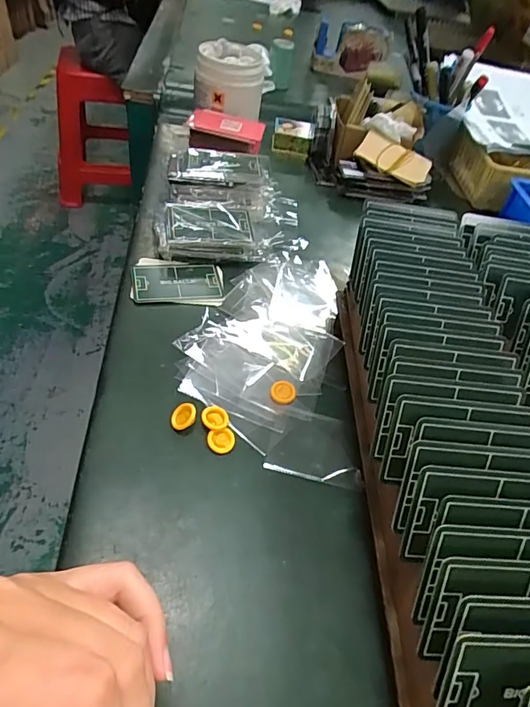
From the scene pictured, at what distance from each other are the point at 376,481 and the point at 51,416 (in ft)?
3.552

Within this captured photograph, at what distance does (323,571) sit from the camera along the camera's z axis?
28.7 centimetres

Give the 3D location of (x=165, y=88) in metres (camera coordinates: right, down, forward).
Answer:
(-0.160, -0.426, 0.737)

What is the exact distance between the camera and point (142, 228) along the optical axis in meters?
0.505

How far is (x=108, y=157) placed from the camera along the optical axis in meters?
2.306

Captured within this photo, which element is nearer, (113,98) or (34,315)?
(34,315)

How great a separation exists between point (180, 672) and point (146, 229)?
1.323ft

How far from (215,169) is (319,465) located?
1.111 ft

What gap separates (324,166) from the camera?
0.667m

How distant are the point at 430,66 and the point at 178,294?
19.09 inches

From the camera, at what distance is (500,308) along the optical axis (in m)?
0.350

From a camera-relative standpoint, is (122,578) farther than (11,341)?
No

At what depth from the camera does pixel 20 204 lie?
1.839 meters

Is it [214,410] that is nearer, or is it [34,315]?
[214,410]

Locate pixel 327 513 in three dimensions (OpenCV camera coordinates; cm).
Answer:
(4.3, 10.9, 31.2)

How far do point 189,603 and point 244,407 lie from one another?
0.144 metres

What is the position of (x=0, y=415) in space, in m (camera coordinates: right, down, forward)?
(-0.668, 0.157, 1.156)

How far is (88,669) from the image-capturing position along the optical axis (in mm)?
121

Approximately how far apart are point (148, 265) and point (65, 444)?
85.4 centimetres

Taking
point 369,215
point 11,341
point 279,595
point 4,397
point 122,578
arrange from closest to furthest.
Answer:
point 122,578
point 279,595
point 369,215
point 4,397
point 11,341

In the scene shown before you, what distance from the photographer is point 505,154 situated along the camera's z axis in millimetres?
601

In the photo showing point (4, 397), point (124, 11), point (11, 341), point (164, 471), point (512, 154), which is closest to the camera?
point (164, 471)

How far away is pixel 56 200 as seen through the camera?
6.287 ft
